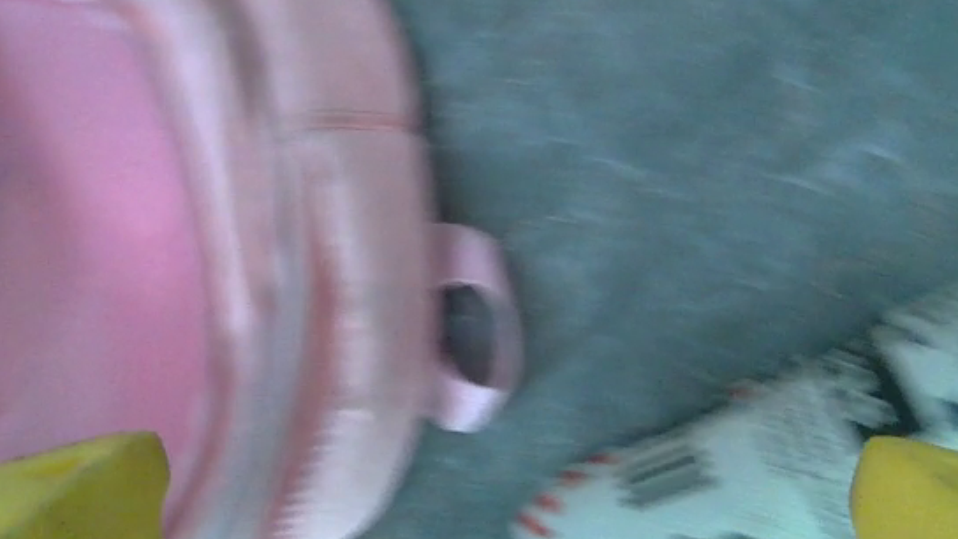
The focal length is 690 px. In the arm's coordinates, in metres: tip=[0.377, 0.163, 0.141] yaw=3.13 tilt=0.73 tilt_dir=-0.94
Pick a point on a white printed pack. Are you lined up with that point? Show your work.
White printed pack: pixel (705, 532)
Going straight down, the gripper lands at: (708, 371)
Error right in the picture ≈ 0.006 m
Error up in the picture ≈ -0.033 m
Picture right, in the arm's axes = (cos(yaw), sin(yaw)) = (cos(3.13), sin(3.13)) = (-1.000, 0.012)
Picture up, in the arm's axes = (-sin(yaw), cos(yaw)) = (-0.012, -1.000)
Move = error right × picture right + error up × picture up = 0.006 × (-1.000, 0.012) + (-0.033) × (-0.012, -1.000) = (-0.006, 0.033) m
New position = tip + move = (0.377, 0.163) + (-0.006, 0.033) = (0.371, 0.196) m
Distance to move = √((-0.006)² + 0.033²) = 0.034 m
Lined up (within 0.02 m)? 0.034 ≥ 0.02, so no
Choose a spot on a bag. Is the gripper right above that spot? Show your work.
Bag: pixel (199, 256)
Going straight down, the gripper lands at: (708, 371)
Error right in the picture ≈ -0.140 m
Error up in the picture ≈ 0.034 m
Picture right, in the arm's axes = (cos(yaw), sin(yaw)) = (cos(3.13), sin(3.13)) = (-1.000, 0.012)
Picture up, in the arm's axes = (-sin(yaw), cos(yaw)) = (-0.012, -1.000)
Move = error right × picture right + error up × picture up = -0.140 × (-1.000, 0.012) + 0.034 × (-0.012, -1.000) = (0.140, -0.036) m
New position = tip + move = (0.377, 0.163) + (0.140, -0.036) = (0.517, 0.127) m
Distance to move = √(0.140² + (-0.036)²) = 0.145 m
Lined up (within 0.02 m)? 0.145 ≥ 0.02, so no
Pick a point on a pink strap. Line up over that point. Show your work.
Pink strap: pixel (465, 406)
Going straight down, the gripper lands at: (708, 371)
Error right in the picture ≈ -0.073 m
Error up in the picture ≈ -0.013 m
Picture right, in the arm's axes = (cos(yaw), sin(yaw)) = (cos(3.13), sin(3.13)) = (-1.000, 0.012)
Picture up, in the arm's axes = (-sin(yaw), cos(yaw)) = (-0.012, -1.000)
Move = error right × picture right + error up × picture up = -0.073 × (-1.000, 0.012) + (-0.013) × (-0.012, -1.000) = (0.073, 0.012) m
New position = tip + move = (0.377, 0.163) + (0.073, 0.012) = (0.450, 0.175) m
Distance to move = √(0.073² + 0.012²) = 0.074 m
Lined up before the move (within 0.02 m)? 0.074 ≥ 0.02, so no
